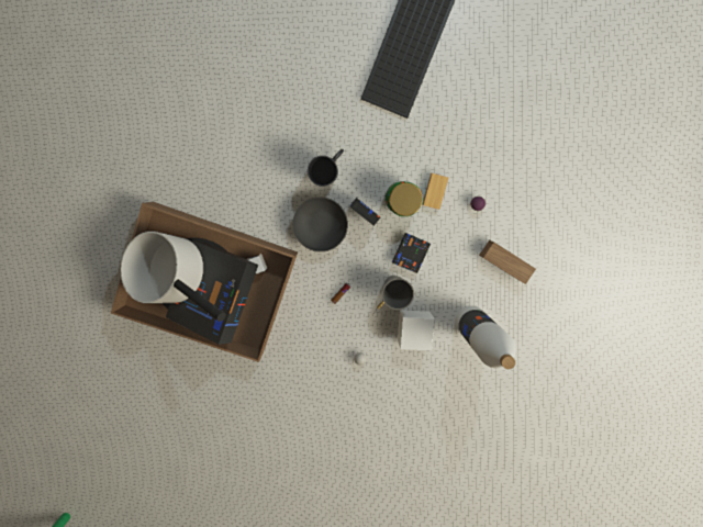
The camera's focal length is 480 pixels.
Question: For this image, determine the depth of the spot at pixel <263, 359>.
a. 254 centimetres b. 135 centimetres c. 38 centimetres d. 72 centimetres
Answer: b

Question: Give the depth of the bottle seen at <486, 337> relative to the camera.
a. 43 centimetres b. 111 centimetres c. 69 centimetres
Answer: b

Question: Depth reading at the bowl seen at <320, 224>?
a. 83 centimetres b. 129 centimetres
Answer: b

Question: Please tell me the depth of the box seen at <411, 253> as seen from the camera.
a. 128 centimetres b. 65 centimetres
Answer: a

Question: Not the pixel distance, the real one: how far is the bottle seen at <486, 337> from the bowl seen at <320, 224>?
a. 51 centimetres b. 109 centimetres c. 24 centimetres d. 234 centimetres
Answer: a

